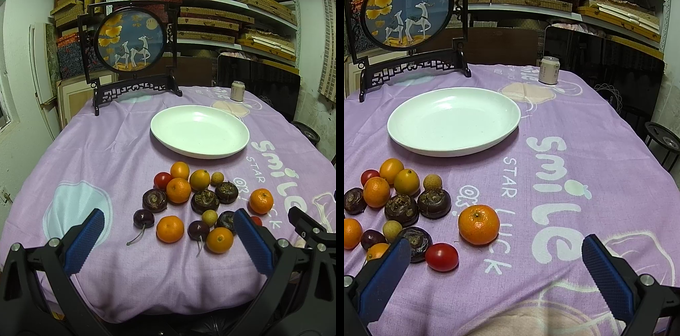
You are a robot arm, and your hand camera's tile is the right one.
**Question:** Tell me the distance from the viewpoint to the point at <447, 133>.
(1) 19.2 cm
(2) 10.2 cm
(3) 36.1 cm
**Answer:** (3)

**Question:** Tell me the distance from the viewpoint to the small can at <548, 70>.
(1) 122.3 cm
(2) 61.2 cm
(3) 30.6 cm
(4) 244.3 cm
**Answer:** (2)

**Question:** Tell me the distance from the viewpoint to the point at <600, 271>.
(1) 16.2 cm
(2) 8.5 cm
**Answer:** (2)

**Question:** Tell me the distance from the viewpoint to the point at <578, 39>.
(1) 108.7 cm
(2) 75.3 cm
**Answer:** (1)

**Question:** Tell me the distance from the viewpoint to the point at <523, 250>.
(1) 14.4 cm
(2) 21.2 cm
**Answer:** (2)

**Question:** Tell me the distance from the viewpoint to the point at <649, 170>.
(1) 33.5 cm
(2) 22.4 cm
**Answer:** (1)

